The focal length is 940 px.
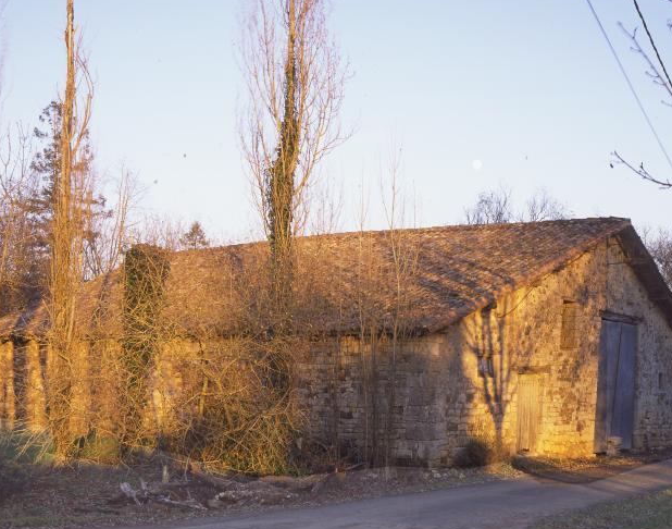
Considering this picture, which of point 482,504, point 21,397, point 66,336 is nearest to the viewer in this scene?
point 482,504

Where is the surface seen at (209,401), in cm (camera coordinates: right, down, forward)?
(-224, 241, 1670)

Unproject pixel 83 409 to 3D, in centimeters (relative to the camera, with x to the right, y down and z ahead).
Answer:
(-437, 251, 1630)

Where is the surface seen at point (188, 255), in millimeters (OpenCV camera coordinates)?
(-3129, -197, 19930)

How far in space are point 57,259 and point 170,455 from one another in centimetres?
399

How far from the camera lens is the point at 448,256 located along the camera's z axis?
21811 millimetres

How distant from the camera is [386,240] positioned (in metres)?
23.1

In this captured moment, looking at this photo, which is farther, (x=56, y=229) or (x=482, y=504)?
(x=56, y=229)

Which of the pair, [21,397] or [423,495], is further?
[21,397]

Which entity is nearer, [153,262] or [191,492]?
[191,492]

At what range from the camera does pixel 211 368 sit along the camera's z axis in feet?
54.5

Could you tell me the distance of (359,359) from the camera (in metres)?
18.0

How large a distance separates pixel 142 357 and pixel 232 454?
2.34m

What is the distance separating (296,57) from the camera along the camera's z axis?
691 inches

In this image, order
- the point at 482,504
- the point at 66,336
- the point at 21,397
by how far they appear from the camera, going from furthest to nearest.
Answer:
the point at 21,397 > the point at 66,336 > the point at 482,504

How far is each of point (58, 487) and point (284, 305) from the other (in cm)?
515

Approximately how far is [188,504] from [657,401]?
52.2 feet

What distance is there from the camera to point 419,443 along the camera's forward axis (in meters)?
17.6

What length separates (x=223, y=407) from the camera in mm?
16636

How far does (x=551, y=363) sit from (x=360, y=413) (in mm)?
5519

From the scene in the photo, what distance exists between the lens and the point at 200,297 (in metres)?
16.9

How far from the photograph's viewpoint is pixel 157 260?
17178 mm

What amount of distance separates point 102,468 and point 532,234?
38.3ft
